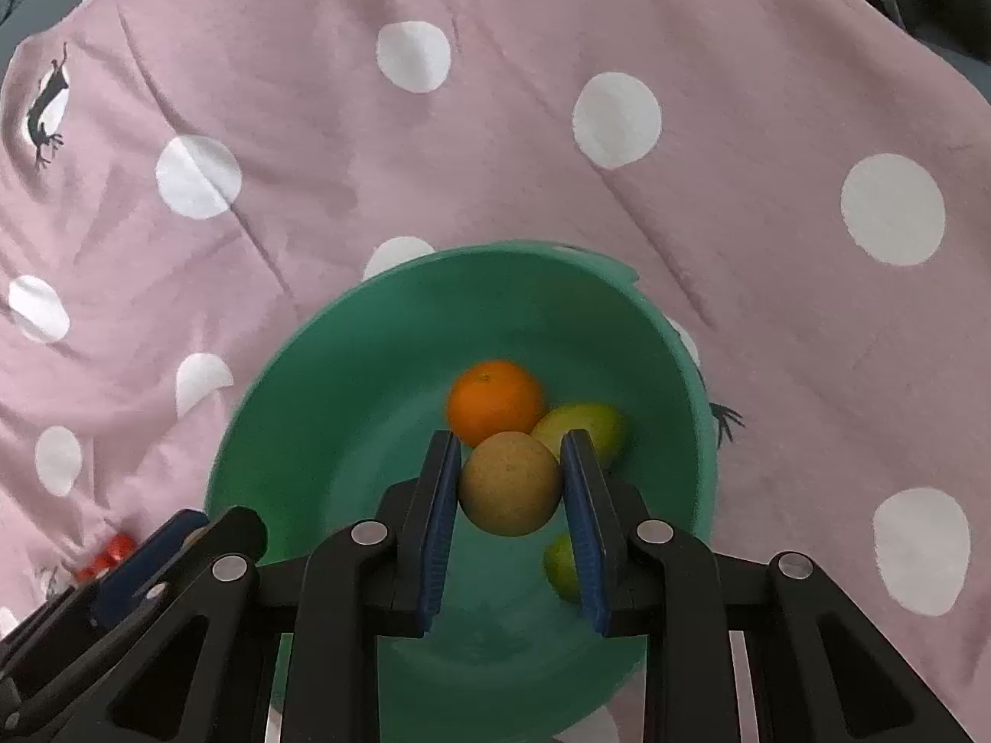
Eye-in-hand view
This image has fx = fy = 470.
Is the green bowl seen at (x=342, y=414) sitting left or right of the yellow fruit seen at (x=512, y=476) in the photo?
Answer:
left
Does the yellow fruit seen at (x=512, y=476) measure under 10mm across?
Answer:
no
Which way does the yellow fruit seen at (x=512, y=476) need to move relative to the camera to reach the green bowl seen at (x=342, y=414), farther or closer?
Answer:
farther
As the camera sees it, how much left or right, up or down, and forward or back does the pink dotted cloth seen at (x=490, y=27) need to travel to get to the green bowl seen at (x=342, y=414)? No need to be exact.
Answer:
left 73mm, down 275mm and back 77mm
